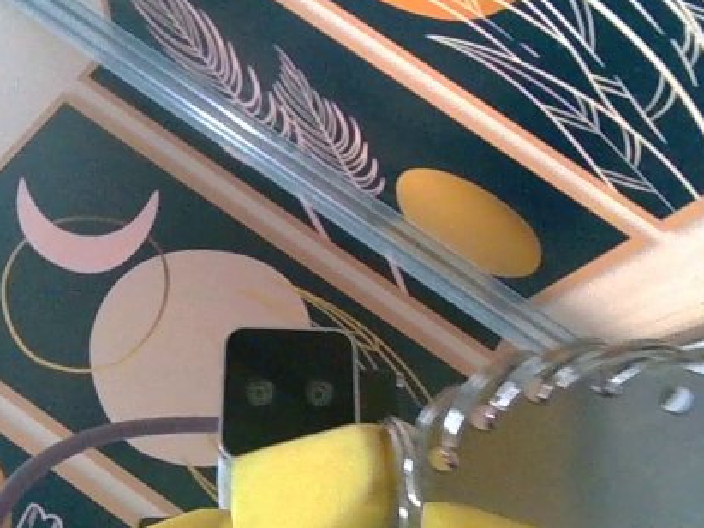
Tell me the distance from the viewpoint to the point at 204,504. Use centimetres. 71.8
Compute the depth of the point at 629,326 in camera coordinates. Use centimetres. 73.5
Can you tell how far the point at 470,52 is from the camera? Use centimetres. 54.3
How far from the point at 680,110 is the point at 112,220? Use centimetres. 60.2
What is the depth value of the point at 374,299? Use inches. 32.4
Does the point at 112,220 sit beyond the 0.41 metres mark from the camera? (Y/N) Y.
